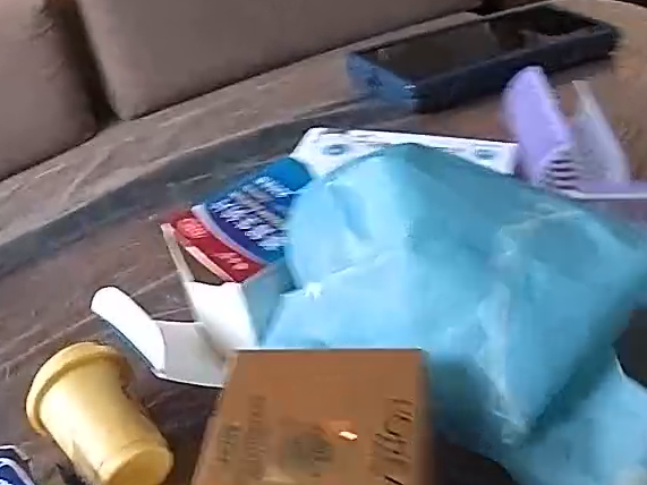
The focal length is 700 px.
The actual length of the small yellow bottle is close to 1.9 inches.
